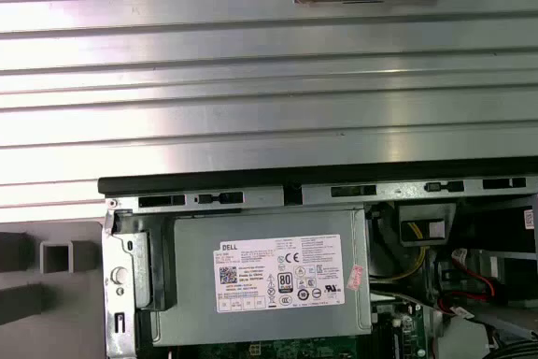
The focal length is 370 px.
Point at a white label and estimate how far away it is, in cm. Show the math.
Pixel: (294, 271)
Endpoints: (215, 278), (342, 269)
Span in pixels = sqrt((342 - 215)**2 + (278 - 269)**2) = 127 px
True span ~ 7.8 cm
Distance = focal length * true span / span in pixels = 370 * 7.8 / 127 = 22.7 cm
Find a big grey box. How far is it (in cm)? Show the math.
Pixel: (192, 322)
Endpoints: (176, 281), (367, 269)
Span in pixels = sqrt((367 - 176)**2 + (281 - 269)**2) = 191 px
True span ~ 11.8 cm
Distance = focal length * true span / span in pixels = 370 * 11.8 / 191 = 22.9 cm
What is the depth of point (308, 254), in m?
0.229
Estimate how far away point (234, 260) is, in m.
0.228
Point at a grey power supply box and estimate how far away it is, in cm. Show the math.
Pixel: (261, 275)
Endpoints: (176, 281), (367, 269)
Span in pixels = sqrt((367 - 176)**2 + (281 - 269)**2) = 191 px
True span ~ 11.8 cm
Distance = focal length * true span / span in pixels = 370 * 11.8 / 191 = 22.9 cm
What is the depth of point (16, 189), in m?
0.242
